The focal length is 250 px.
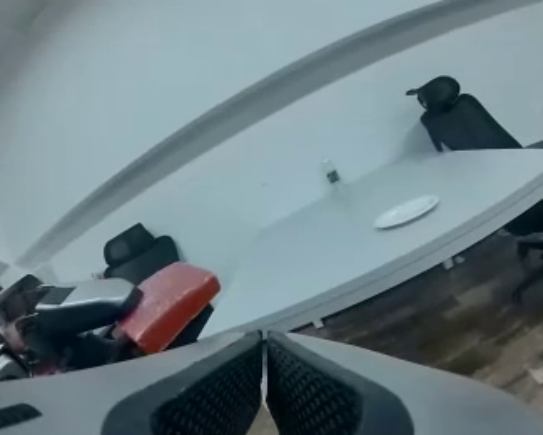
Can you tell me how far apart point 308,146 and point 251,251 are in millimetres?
637

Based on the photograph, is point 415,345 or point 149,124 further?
point 149,124

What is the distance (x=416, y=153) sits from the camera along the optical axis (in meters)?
1.25

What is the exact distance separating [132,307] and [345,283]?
1.288 ft

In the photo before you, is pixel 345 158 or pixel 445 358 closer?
pixel 445 358

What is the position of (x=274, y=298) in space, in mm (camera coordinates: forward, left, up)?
(548, -8, -180)

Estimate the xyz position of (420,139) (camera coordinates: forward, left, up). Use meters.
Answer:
(1.236, -0.812, 0.422)

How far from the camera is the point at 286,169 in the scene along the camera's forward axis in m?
1.33

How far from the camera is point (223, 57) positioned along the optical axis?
3.628ft

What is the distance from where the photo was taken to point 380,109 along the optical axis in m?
1.22

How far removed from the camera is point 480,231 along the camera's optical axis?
415 mm

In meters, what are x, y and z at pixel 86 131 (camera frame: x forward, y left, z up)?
(1.231, 1.076, 0.497)

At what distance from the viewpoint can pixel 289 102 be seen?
4.093ft

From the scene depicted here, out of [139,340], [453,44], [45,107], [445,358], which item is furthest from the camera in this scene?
[45,107]

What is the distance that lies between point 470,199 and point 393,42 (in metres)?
1.15

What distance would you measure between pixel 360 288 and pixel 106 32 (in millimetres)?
1754

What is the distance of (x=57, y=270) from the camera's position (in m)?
1.60

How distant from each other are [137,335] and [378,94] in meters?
1.44

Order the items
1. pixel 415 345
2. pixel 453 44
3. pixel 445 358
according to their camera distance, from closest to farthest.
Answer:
pixel 445 358
pixel 415 345
pixel 453 44

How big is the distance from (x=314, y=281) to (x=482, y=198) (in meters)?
0.40

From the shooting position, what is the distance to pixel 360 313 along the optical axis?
1.39 meters

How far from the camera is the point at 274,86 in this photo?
1.23 meters

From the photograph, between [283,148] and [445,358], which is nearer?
[445,358]
